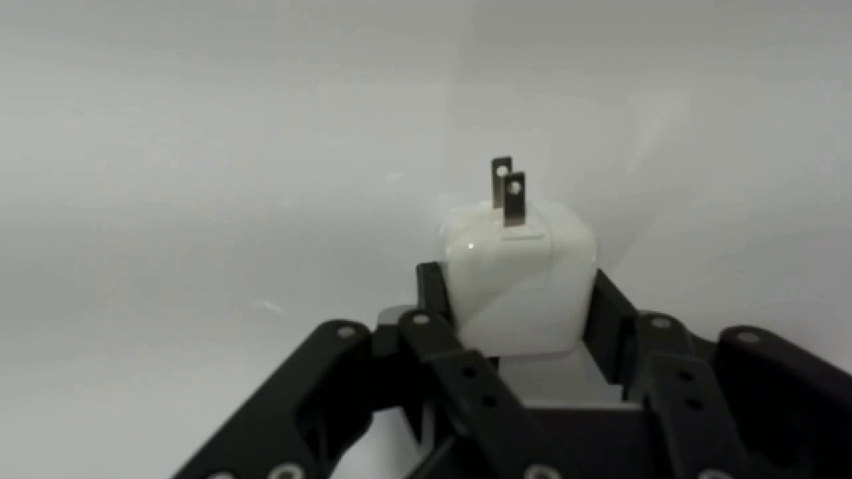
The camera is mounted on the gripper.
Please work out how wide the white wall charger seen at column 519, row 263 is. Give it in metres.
0.045 metres
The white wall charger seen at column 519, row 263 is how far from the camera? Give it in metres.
0.142 metres
